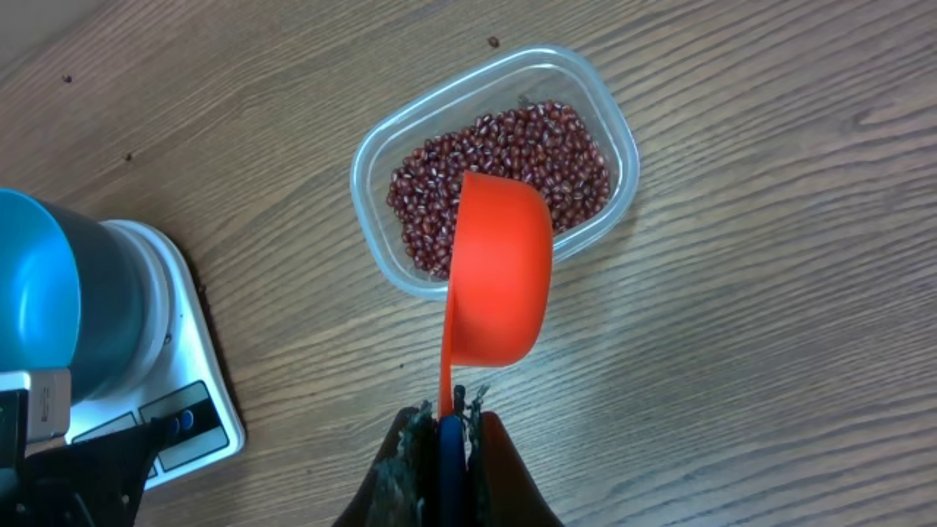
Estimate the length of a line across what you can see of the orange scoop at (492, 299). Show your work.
Physical size ≈ 2.6 cm
Edge pixels: (449, 294), (545, 306)
Size in the image = √((545 - 449)² + (306 - 294)²) = 97 px
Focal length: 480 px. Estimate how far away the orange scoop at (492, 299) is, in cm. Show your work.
Depth = focal length · physical size / size in the image = 480 · 2.6 / 97 = 12.9 cm
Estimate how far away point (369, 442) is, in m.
0.349
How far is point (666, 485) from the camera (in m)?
0.298
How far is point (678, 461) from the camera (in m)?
0.298
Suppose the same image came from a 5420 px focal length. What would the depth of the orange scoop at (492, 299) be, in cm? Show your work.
Depth = focal length · physical size / size in the image = 5420 · 2.6 / 97 = 145.3 cm
